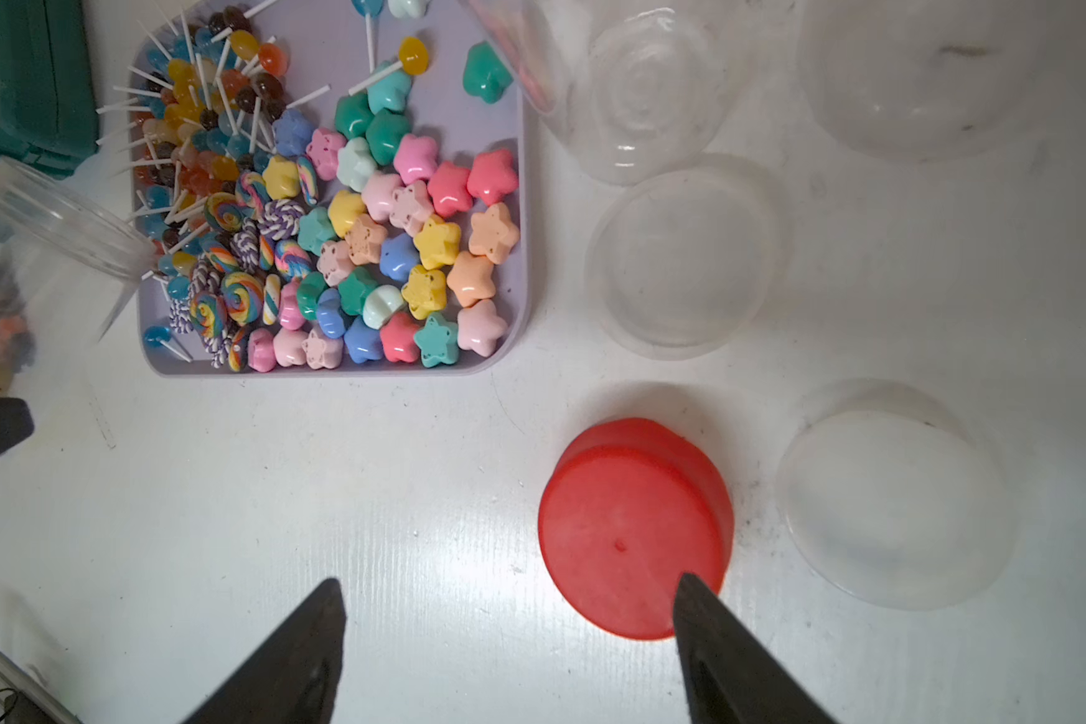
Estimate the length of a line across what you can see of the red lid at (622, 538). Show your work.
Actual span ≈ 7.2 cm
Edge pixels: (562, 595), (708, 457)
Span in the image = √((708 - 562)² + (595 - 457)²) = 201 px
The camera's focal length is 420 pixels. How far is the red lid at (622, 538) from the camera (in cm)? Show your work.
Depth = focal length · actual span / span in the image = 420 · 7.2 / 201 = 15.0 cm
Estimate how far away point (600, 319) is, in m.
0.18
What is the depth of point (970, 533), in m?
0.13
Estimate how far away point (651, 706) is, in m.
0.17
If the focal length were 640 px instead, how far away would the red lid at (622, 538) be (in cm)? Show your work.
Depth = focal length · actual span / span in the image = 640 · 7.2 / 201 = 22.9 cm
